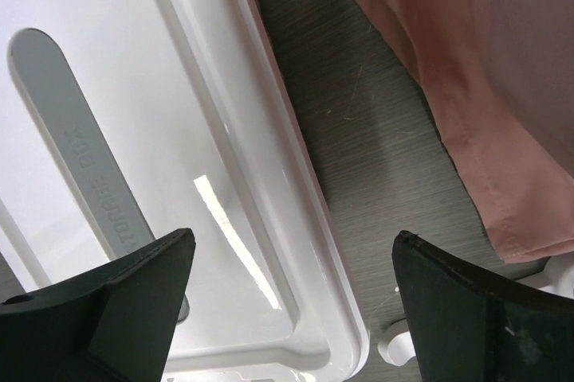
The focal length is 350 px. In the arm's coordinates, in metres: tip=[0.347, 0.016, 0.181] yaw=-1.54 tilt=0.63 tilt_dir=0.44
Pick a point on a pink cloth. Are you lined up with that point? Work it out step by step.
Pink cloth: at (544, 218)
Going straight down, the gripper lands at: (301, 221)
Offset right in the picture ≈ 0.151 m
Offset up in the picture ≈ -0.031 m
Picture right, in the arm's axes = (cos(yaw), sin(yaw)) = (cos(-1.54), sin(-1.54)) = (0.031, -1.000)
Picture up, in the arm's axes = (-sin(yaw), cos(yaw)) = (1.000, 0.031)
Move = offset right × picture right + offset up × picture up = 0.151 × (0.031, -1.000) + (-0.031) × (1.000, 0.031) = (-0.026, -0.152) m
Goal = tip + move = (0.347, 0.016) + (-0.026, -0.152) = (0.321, -0.136) m
Distance to move = √((-0.026)² + (-0.152)²) = 0.154 m
Lined up (within 0.02 m)? 0.154 ≥ 0.02, so no
